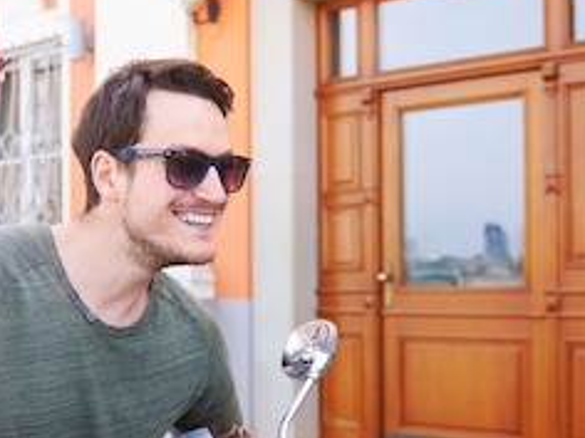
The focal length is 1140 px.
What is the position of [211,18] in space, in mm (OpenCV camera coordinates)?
(-565, -1386, 8000)

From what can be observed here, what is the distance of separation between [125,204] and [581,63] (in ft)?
17.9

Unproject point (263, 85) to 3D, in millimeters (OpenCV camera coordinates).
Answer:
(-203, -905, 7870)

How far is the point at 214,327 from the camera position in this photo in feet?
6.83

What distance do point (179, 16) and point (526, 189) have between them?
2.77 m

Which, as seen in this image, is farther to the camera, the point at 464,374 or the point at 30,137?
the point at 30,137

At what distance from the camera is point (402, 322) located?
7.47m

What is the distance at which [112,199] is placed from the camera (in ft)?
6.07

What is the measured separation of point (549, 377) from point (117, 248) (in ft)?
17.7

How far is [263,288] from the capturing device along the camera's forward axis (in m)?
7.78

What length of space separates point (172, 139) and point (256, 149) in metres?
6.08

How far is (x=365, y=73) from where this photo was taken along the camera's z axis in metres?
7.73

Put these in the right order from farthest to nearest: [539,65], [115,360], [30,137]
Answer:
[30,137], [539,65], [115,360]

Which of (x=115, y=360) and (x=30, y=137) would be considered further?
(x=30, y=137)

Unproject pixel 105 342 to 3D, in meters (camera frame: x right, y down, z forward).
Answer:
(-0.30, 0.20, 1.79)

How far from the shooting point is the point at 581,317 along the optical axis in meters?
6.76

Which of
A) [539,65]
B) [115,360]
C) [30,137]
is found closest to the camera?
[115,360]

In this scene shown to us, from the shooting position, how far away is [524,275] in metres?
7.04

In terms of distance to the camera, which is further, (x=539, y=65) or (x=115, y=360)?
(x=539, y=65)

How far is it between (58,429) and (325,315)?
20.4ft

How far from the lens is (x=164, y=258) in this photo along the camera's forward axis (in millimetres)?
1784

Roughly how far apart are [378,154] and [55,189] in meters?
2.95

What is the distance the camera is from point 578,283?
680 centimetres
